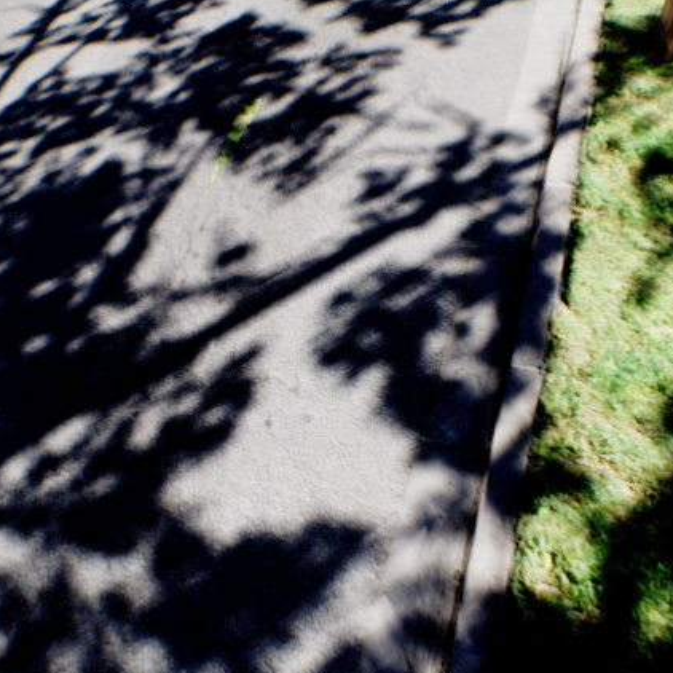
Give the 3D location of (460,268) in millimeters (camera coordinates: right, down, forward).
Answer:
(761, -404, 3203)

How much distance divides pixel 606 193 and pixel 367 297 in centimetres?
157

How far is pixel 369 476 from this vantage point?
2.54 metres

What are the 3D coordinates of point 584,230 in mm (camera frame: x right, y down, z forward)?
(1446, -605, 3066)

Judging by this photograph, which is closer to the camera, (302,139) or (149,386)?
(149,386)

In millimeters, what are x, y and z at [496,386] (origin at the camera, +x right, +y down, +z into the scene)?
(854, 277, 2721)

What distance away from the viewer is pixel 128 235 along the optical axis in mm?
3845

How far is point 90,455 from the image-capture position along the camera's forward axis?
9.34 ft

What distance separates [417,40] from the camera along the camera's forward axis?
4671 millimetres

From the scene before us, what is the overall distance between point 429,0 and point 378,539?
4.87 meters

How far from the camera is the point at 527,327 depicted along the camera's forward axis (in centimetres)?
276

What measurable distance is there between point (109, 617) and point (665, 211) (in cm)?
371

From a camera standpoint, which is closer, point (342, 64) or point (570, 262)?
point (570, 262)

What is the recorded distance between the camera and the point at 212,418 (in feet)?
9.40

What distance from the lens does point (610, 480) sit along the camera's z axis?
225 cm

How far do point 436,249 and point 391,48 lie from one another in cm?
236

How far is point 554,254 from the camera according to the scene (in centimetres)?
300

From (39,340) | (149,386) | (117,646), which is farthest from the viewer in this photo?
(39,340)

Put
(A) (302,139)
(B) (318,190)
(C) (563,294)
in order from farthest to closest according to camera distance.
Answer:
1. (A) (302,139)
2. (B) (318,190)
3. (C) (563,294)

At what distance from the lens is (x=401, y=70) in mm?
4458

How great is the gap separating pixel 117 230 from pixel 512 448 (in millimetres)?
3190

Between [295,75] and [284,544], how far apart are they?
3.99 meters

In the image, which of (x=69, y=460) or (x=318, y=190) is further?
(x=318, y=190)
